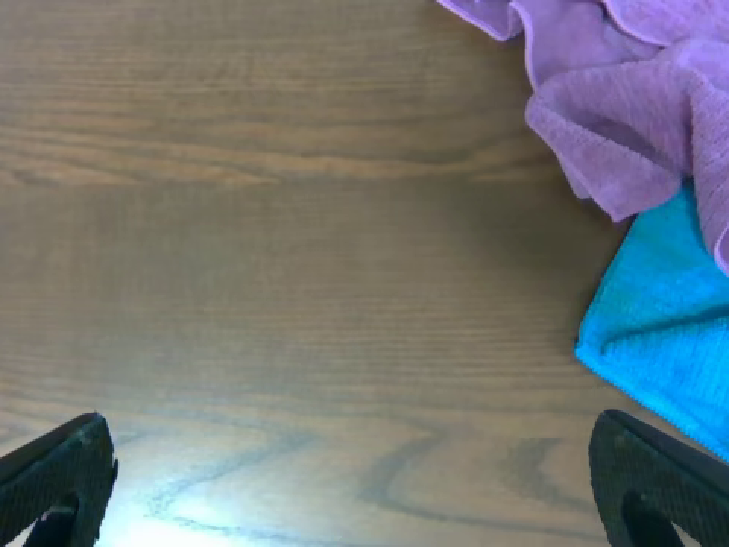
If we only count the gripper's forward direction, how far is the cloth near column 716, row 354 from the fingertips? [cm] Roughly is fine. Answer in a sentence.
The forward offset of the cloth near column 716, row 354 from the gripper's fingertips along the gripper's axis is 19 cm.
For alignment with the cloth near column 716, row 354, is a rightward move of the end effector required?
yep
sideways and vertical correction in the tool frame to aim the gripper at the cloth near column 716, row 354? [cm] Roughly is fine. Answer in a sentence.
The sideways and vertical offset from the gripper's axis to the cloth near column 716, row 354 is 23 cm to the right and 11 cm down.
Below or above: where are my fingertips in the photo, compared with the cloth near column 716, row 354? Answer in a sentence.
In the photo, the fingertips are below the cloth near column 716, row 354.
